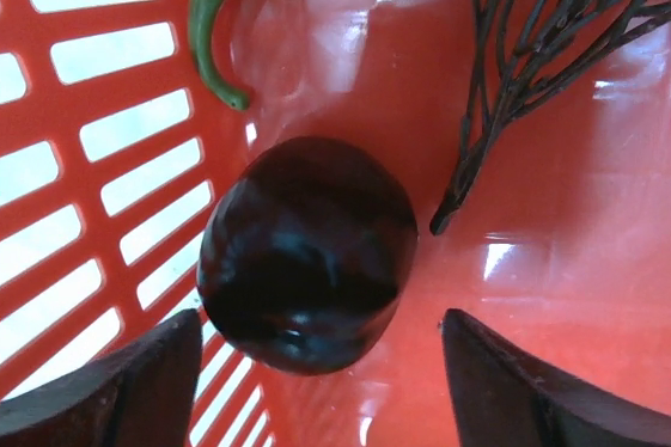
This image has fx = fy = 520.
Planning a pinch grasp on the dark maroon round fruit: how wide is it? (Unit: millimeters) 55 millimetres
